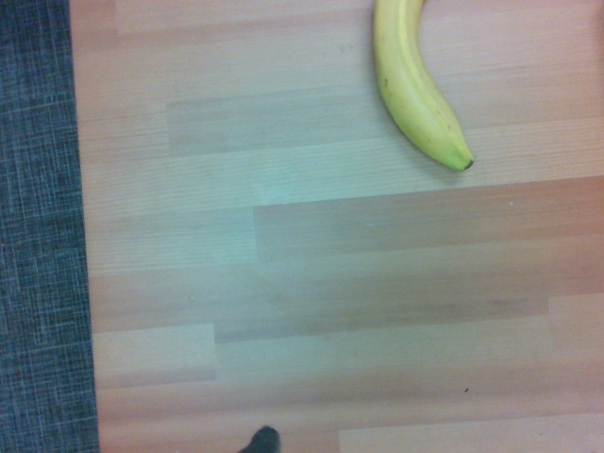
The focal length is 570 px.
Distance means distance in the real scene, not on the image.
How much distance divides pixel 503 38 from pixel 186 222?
28.4 cm

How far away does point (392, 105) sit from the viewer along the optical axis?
16.60 inches

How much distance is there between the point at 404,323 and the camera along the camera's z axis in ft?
1.438

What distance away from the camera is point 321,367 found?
1.440 feet

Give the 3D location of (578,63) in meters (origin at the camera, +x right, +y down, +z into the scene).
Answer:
(0.211, -0.121, 0.443)

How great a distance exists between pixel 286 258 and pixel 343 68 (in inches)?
6.11

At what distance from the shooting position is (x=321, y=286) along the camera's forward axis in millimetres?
442

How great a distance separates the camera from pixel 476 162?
44.3 centimetres

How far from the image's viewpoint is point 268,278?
1.455 ft

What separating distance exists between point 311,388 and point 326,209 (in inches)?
5.43

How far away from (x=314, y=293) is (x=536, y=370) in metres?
0.175

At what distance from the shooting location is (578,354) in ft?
1.420

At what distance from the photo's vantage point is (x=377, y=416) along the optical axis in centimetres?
43.6

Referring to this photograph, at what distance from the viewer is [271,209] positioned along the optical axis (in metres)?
0.446

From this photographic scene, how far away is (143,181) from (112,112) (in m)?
0.060

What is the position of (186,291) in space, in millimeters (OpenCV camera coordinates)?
(-91, 55, 445)

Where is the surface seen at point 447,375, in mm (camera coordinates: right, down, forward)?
(109, 117, 435)

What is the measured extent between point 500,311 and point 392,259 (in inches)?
3.55
